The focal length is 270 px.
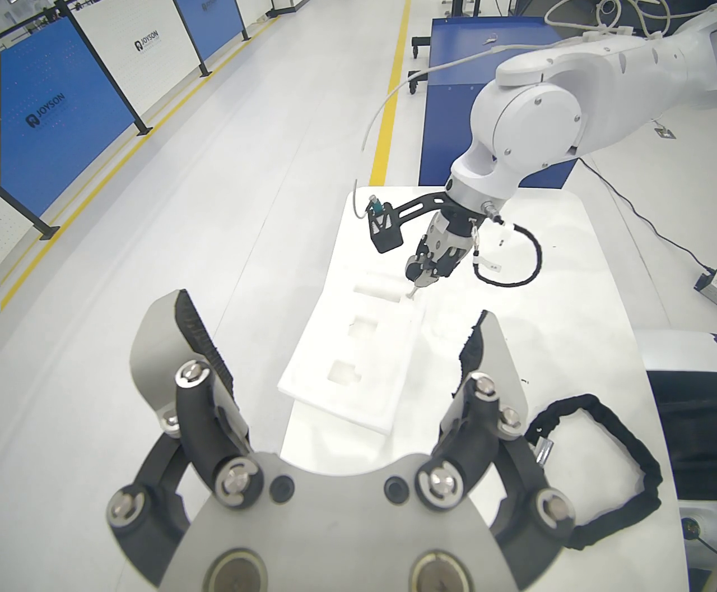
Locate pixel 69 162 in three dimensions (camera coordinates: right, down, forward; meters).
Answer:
(-2.361, -1.195, 2.111)

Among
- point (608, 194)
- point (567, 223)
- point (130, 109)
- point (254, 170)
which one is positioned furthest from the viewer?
point (130, 109)

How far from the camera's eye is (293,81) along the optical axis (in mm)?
2772

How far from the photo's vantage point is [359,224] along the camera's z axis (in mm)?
693

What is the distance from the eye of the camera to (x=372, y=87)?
243.1 centimetres

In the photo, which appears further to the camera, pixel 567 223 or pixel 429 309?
pixel 567 223

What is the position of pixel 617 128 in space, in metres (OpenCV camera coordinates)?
(0.271, -0.171, 0.238)

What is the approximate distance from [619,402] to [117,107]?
3.901 m

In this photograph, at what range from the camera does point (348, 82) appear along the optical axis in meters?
2.561

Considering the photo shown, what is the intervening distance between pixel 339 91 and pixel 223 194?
161.0 centimetres

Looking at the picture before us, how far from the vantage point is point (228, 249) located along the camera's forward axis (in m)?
1.586

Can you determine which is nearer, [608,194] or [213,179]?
[608,194]

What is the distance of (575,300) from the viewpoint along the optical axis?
50.6 centimetres

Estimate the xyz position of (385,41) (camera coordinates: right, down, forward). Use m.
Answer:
(0.500, -3.079, 3.016)

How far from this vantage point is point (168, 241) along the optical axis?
1.706 meters

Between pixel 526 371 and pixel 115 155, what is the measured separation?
12.157ft

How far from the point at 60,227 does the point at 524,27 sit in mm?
3201

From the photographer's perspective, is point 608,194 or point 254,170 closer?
point 608,194

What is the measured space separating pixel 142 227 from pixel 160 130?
5.230 ft

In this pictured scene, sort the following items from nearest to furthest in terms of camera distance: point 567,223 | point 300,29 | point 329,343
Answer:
point 329,343, point 567,223, point 300,29

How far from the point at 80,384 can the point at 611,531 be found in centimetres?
190.9

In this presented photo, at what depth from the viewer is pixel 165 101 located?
2978 millimetres

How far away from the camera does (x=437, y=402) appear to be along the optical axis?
444mm
